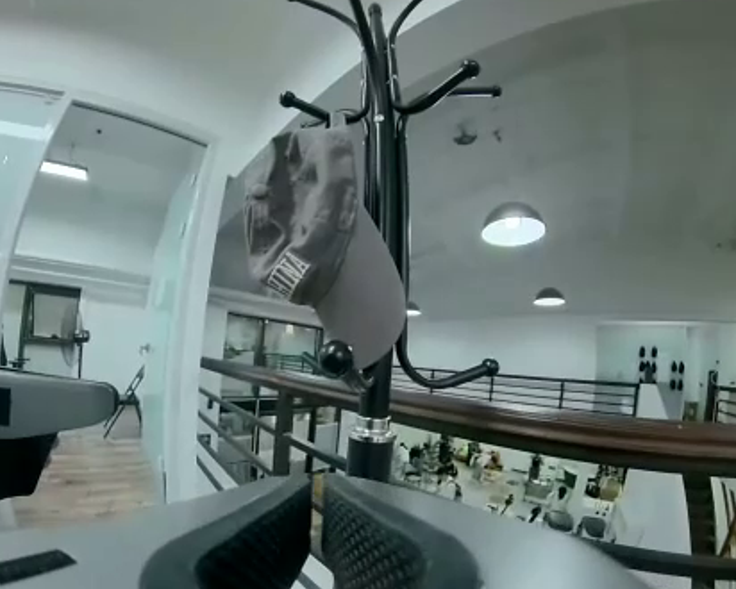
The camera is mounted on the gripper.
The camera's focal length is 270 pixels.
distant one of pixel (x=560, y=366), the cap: Pixel (x=560, y=366)
